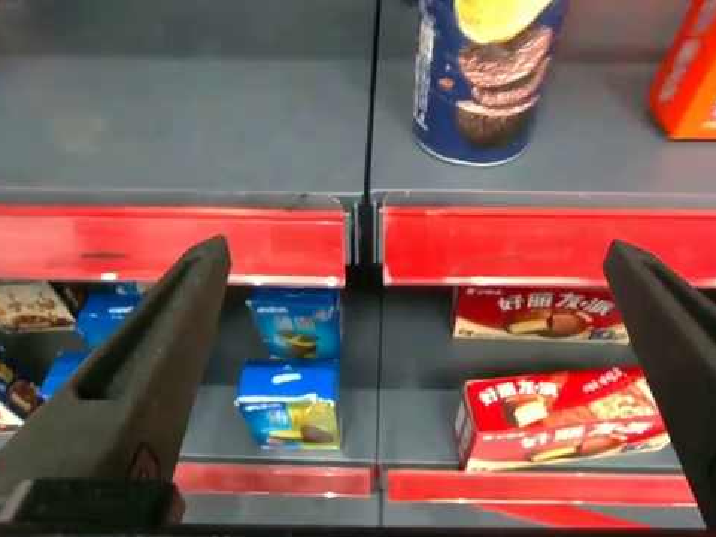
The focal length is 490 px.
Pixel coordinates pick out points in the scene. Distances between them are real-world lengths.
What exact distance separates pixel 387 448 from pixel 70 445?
0.522 meters

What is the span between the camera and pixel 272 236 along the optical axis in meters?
0.255

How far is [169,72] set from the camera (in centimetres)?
33.4

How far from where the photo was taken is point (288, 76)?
12.77 inches

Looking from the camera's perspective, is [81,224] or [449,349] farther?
[449,349]

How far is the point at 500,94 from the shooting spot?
0.223m

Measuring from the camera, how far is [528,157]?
25.9cm

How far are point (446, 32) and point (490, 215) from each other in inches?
3.42

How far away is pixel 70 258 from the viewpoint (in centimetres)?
27.1

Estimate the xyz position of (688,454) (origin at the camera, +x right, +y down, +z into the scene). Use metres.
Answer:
(0.061, 0.035, 0.086)

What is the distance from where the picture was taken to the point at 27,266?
0.901 feet

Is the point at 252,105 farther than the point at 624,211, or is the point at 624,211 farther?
the point at 252,105

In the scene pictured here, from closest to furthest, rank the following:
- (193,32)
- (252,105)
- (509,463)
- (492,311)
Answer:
(252,105)
(193,32)
(509,463)
(492,311)

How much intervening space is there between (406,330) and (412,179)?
41.5cm

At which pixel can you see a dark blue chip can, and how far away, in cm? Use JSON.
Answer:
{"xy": [485, 75], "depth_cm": 21.7}

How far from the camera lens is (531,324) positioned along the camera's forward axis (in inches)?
23.93

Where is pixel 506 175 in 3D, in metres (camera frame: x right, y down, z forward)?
(0.078, -0.049, 0.250)

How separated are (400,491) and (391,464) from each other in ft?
0.139
